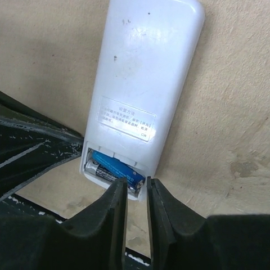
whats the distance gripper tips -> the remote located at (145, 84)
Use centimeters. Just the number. 5.8
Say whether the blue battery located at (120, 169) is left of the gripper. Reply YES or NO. YES
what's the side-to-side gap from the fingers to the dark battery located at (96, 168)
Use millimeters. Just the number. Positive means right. -30
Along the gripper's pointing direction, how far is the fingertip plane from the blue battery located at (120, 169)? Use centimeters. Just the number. 1.5
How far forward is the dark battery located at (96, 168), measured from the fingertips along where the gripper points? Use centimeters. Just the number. 2.3
